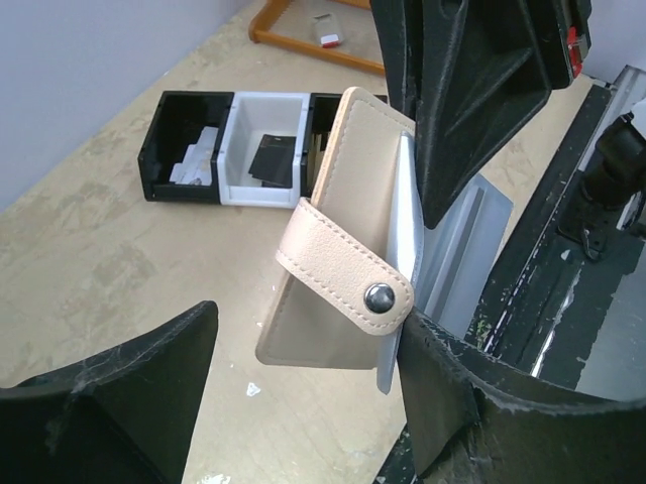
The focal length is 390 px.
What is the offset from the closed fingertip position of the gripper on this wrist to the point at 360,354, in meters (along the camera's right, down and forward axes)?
(0.022, 0.021, 0.016)

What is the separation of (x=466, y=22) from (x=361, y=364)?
5.53 inches

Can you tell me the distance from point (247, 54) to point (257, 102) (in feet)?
0.72

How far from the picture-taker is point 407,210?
143mm

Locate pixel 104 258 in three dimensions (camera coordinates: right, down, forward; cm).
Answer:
(-34.0, 2.0, 59.2)

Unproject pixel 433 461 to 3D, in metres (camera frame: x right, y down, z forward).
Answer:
(0.027, 0.055, 0.098)

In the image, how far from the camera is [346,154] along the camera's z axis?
13.4 centimetres

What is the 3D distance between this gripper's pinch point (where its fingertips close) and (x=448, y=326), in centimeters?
8.0

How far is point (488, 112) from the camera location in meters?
0.16

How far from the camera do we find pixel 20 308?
0.56 metres

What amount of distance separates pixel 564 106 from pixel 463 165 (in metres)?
0.68

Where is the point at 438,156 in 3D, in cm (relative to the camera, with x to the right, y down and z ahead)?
(4.2, -3.4, 15.0)

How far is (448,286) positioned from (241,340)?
1.311ft

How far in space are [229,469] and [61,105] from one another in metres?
0.62

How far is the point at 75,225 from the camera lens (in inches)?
24.49

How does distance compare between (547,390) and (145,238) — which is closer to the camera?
(547,390)

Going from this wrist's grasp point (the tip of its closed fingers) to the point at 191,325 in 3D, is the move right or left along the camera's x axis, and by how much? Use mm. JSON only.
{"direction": "left", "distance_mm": 34}

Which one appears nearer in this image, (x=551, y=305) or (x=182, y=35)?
(x=551, y=305)

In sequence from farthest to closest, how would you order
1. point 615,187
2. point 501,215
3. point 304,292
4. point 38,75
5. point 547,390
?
point 38,75
point 615,187
point 501,215
point 304,292
point 547,390

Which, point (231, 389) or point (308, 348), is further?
point (231, 389)

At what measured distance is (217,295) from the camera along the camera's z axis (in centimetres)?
55.8

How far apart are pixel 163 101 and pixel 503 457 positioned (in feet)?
2.27

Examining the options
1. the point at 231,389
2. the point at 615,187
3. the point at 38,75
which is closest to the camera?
the point at 231,389

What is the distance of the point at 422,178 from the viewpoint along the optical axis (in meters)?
0.15

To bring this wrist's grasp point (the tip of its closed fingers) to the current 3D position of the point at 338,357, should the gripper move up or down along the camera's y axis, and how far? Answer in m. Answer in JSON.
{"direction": "down", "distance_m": 0.021}

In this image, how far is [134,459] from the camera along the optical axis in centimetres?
8.5

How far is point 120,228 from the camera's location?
2.018ft
